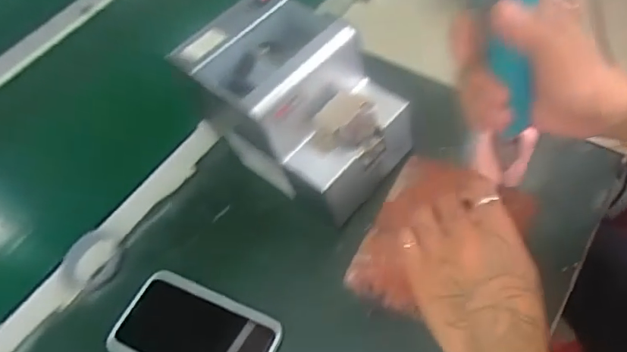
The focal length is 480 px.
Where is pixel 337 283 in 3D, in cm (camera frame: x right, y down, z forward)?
(2.7, 10.1, 46.4)

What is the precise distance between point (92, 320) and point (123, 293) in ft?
0.104

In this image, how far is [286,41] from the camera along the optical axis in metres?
0.483

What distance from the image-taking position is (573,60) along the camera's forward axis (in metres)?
0.277

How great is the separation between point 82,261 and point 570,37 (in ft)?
1.612

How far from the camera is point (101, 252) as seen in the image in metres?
0.544

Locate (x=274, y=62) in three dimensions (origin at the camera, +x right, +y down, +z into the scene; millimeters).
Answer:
(-33, -110, 480)

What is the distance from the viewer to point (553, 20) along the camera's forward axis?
265 millimetres

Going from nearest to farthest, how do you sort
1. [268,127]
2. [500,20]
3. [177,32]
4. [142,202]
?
1. [500,20]
2. [268,127]
3. [142,202]
4. [177,32]

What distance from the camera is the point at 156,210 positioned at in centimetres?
55.2

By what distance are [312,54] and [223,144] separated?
18.0cm

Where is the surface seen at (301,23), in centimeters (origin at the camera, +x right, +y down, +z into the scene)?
(-0.8, -14.7, 47.5)

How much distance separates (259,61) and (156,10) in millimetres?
561

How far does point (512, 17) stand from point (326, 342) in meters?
0.309

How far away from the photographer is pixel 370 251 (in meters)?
0.429

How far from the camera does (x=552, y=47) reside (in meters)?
0.266

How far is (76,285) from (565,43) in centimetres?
49.4

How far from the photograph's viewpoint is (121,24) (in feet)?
3.145

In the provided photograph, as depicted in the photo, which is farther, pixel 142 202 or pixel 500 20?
pixel 142 202

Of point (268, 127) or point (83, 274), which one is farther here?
point (83, 274)

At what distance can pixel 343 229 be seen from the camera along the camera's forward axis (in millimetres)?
496

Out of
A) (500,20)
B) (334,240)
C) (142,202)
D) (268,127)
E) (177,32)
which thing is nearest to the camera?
(500,20)
